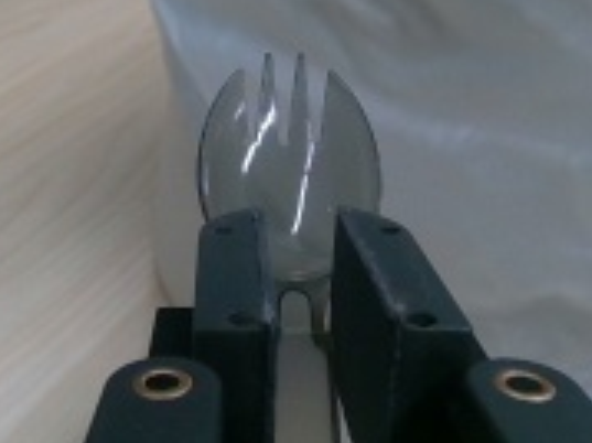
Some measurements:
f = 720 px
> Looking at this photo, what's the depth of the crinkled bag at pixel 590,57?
0.156 meters
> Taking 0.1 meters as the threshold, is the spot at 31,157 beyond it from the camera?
Yes
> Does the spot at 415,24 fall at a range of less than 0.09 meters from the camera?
No
